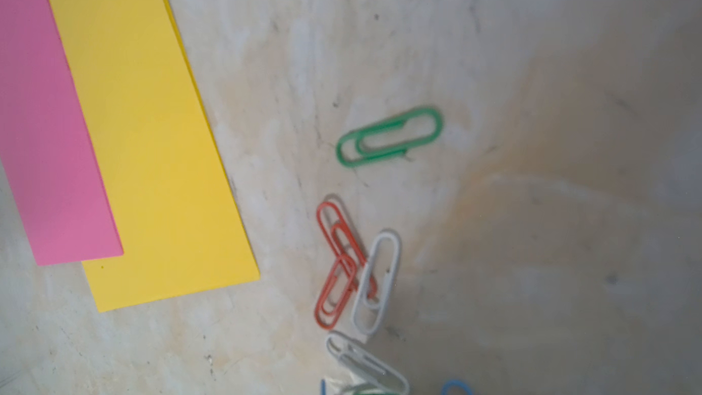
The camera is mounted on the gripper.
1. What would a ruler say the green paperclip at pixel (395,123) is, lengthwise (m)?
End to end, the green paperclip at pixel (395,123) spans about 0.028 meters.
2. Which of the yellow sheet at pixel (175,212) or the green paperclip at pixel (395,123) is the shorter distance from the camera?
Between the yellow sheet at pixel (175,212) and the green paperclip at pixel (395,123), the one that comes first in depth is the green paperclip.
